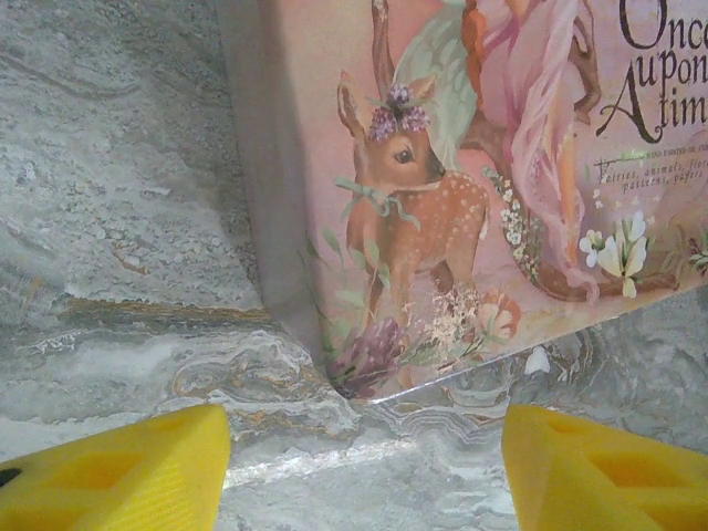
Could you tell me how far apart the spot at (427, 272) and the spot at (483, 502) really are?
8.2 in
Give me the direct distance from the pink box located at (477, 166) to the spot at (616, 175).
2.6 in
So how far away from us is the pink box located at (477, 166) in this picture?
5.0 in
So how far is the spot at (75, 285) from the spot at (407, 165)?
5.2 in
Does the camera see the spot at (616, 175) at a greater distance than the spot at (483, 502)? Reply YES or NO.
NO
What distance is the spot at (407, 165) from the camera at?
4.6 in
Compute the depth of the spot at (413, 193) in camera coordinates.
4.7 in
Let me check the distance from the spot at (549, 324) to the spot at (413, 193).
2.8 in
